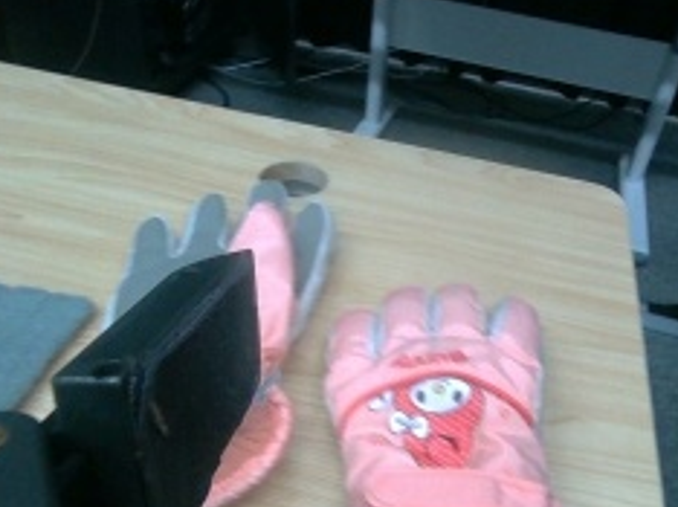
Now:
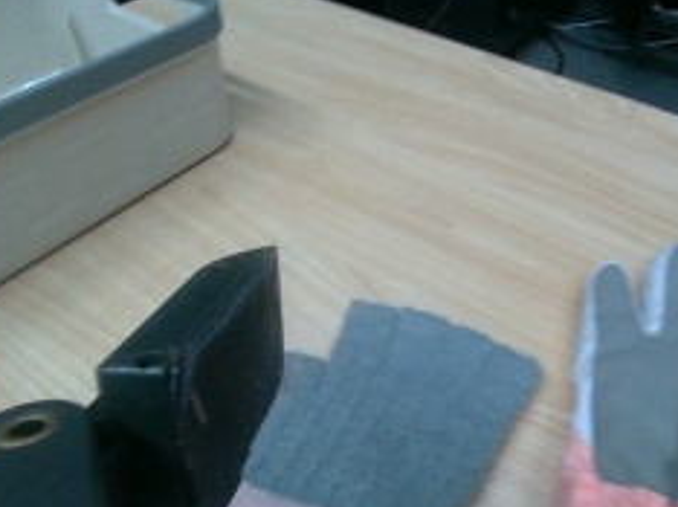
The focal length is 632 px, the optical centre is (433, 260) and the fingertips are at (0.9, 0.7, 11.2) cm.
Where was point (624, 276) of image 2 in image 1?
[163, 224]
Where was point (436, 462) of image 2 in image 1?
out of view
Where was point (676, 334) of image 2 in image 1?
[194, 253]
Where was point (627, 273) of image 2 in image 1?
[166, 222]
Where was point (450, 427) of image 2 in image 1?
out of view
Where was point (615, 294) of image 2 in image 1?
[154, 237]
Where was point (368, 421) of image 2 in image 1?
out of view
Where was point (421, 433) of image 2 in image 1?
out of view
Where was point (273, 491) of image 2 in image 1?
out of view
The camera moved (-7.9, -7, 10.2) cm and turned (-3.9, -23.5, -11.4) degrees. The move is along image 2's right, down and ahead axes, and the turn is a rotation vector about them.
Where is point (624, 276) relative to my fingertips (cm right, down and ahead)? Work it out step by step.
In image 1: (163, 224)
Lens distortion: small
Without the rotation = (163, 224) rotated by (3.9, 23.5, 11.4) degrees = (450, 161)
Shift in x = 450 - 624 = -174 px
Pixels from centre = 450 - 433 = 17 px
Depth = (focal length × move right - pixels from centre × move ahead) / shift = (632 × (-7.9) - 17 × 10.2) / (-174) = (-4992.8 - 173.4) / (-174) = -5166.2 / (-174) = 29.7 cm
Right of the camera = (x - centre x) × depth / focal length = (624 - 433) × 29.7 / 632 = 9.0 cm
Down from the camera = (y - centre y) × depth / focal length = (276 - 260) × 29.7 / 632 = 0.8 cm
Offset = (right, down, depth) - fingertips = (9.0, 0.8, 29.7) - (0.9, 0.7, 11.2) = (8.1, 0.1, 18.5) cm
Between the fingers? no
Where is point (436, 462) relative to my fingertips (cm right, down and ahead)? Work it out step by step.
In image 1: out of view, so can't triangulate
Depth by eye ≈ 23.7 cm
Right of the camera = (x - centre x) × depth / focal length = (436 - 433) × 23.7 / 632 = 0.1 cm
Down from the camera = (y - centre y) × depth / focal length = (462 - 260) × 23.7 / 632 = 7.6 cm
Offset = (right, down, depth) - fingertips = (0.1, 7.6, 23.7) - (0.9, 0.7, 11.2) = (-0.8, 6.9, 12.5) cm
Between the fingers? no
